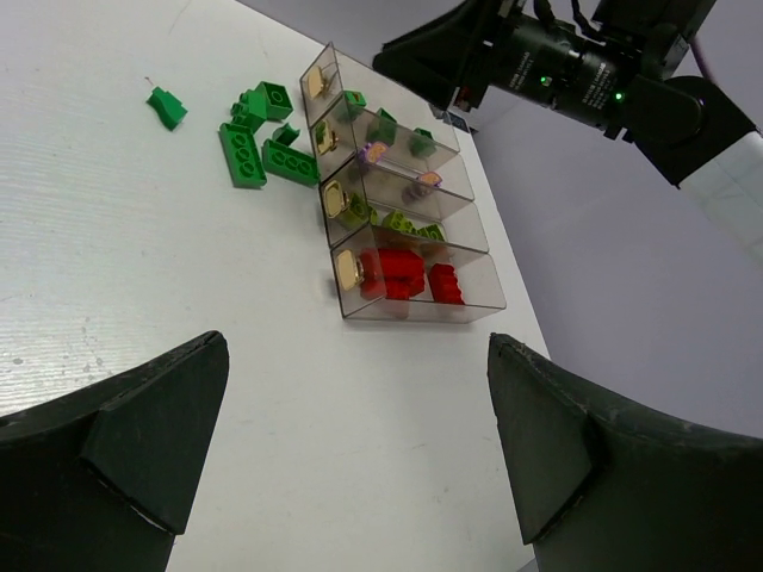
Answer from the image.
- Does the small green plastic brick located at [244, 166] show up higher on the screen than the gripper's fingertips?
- yes
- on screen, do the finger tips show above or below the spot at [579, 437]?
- above
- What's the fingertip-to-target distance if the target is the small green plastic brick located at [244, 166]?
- around 35.7 centimeters
